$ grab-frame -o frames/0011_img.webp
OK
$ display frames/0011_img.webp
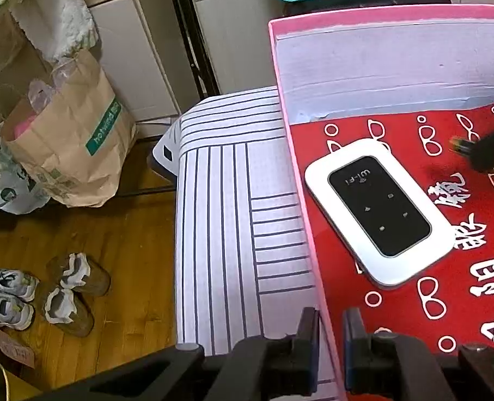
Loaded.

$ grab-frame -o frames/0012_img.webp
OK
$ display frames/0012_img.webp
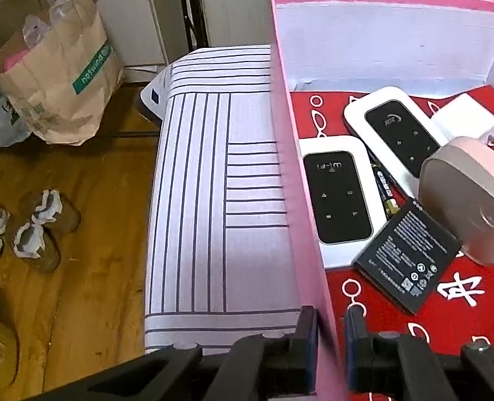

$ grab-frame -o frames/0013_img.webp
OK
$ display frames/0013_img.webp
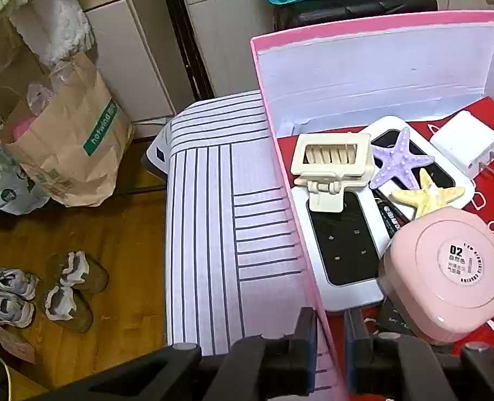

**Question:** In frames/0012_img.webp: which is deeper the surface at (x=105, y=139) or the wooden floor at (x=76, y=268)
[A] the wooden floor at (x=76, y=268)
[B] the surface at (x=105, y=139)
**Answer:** B

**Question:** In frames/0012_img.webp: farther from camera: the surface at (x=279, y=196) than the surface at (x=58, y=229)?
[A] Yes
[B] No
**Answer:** B

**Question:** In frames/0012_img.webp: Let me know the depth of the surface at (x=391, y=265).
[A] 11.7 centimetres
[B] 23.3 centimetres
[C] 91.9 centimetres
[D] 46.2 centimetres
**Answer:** B

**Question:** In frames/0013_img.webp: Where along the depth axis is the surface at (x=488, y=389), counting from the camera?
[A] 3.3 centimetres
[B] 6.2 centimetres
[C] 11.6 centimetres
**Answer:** B

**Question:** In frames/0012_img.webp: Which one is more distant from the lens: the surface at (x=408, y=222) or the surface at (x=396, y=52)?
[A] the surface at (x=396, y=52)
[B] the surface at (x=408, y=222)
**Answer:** A

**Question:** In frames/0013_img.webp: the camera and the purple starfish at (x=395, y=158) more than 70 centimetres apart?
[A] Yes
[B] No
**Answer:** B

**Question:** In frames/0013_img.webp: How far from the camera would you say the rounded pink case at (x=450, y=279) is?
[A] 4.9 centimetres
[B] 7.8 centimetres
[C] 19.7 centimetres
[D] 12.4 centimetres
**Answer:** C

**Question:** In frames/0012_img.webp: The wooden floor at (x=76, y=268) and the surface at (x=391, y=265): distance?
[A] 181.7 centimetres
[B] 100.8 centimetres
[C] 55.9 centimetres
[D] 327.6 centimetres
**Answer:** B

